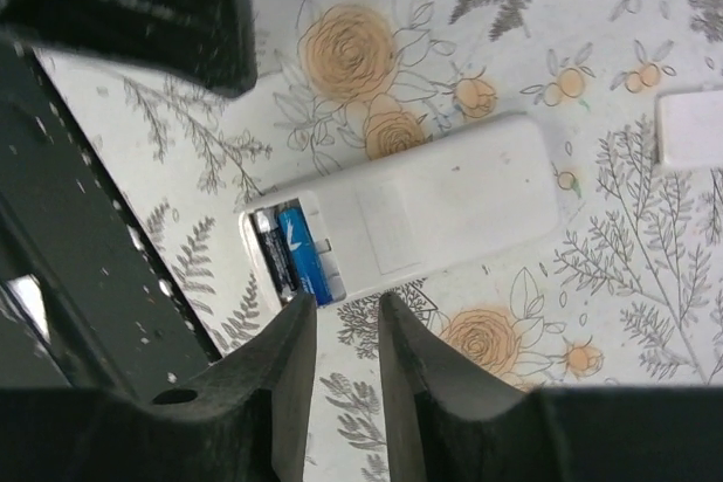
* **the small white battery cover at pixel x=710, y=121 left-right relation to gripper:** right
* **the small white battery cover at pixel x=710, y=121 ahead of fingertips along the approach axis:** 4 in
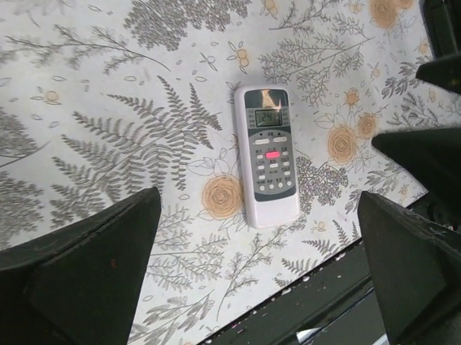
* **the white remote control at pixel x=262, y=101 ahead of fingertips along the approach axis:** 6 in
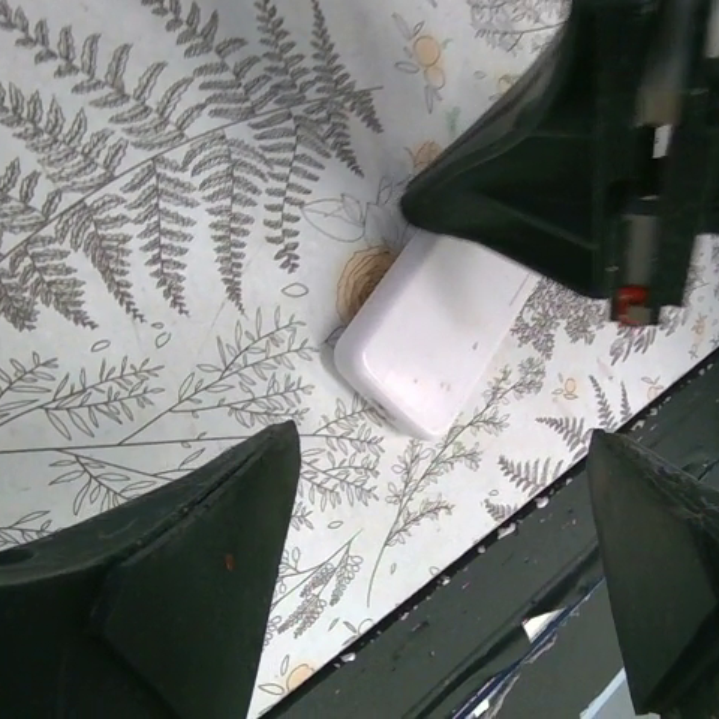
* **the white remote control at pixel x=421, y=337 ahead of fingertips along the approach axis:** 3 in
